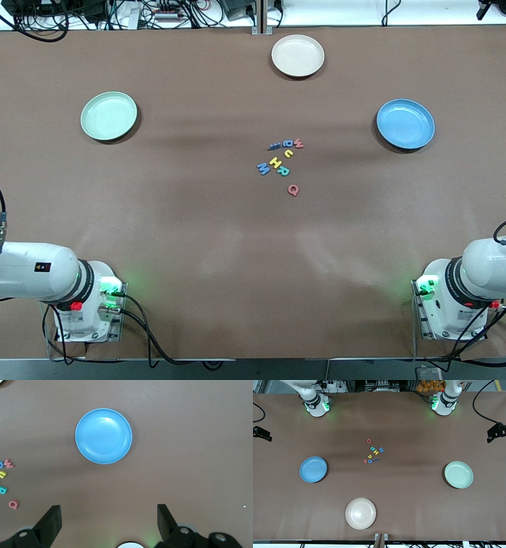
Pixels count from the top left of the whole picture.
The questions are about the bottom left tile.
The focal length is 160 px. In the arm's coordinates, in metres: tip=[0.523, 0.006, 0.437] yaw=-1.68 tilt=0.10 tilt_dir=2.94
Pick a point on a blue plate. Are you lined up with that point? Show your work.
Blue plate: pixel (104, 436)
Where the gripper would land: (117, 438)
Gap right in the image ~ -0.047 m
Gap up in the image ~ 0.006 m
Image right, in the arm's axes = (cos(yaw), sin(yaw)) = (cos(-1.68), sin(-1.68)) = (-0.109, -0.994)
Image up, in the arm's axes = (-sin(yaw), cos(yaw)) = (0.994, -0.109)
Move = gap right * image right + gap up * image up = -0.047 * (-0.109, -0.994) + 0.006 * (0.994, -0.109) = (0.011, 0.046) m
Target = tip + move = (0.523, 0.006) + (0.011, 0.046) = (0.534, 0.052) m
Length of the move = sqrt(0.011**2 + 0.046**2) = 0.047 m
Lined up (within 0.02 m)? 0.047 >= 0.02, so no
